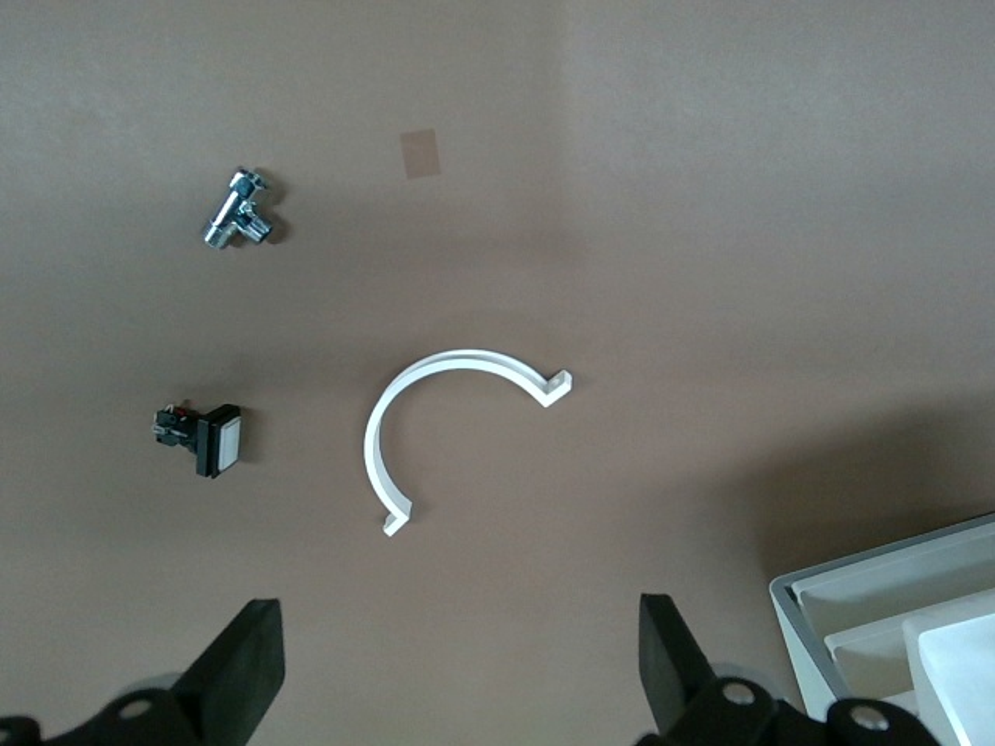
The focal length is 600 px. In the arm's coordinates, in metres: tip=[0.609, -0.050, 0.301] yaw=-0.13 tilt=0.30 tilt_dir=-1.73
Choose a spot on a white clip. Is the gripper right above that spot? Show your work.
White clip: pixel (485, 361)
Spot straight below the gripper: (490, 310)
Offset right in the picture ≈ -0.004 m
Offset up in the picture ≈ -0.036 m
Picture right, in the arm's axes = (cos(yaw), sin(yaw)) = (cos(-0.13), sin(-0.13)) = (0.992, -0.130)
Picture up, in the arm's axes = (-sin(yaw), cos(yaw)) = (0.130, 0.992)
Move = offset right * picture right + offset up * picture up = -0.004 * (0.992, -0.130) + (-0.036) * (0.130, 0.992) = (-0.009, -0.035) m
New position = tip + move = (0.609, -0.050) + (-0.009, -0.035) = (0.600, -0.085) m
Length of the move = sqrt((-0.009)^2 + (-0.035)^2) = 0.036 m
Lined up (within 0.02 m)? 0.036 >= 0.02, so no
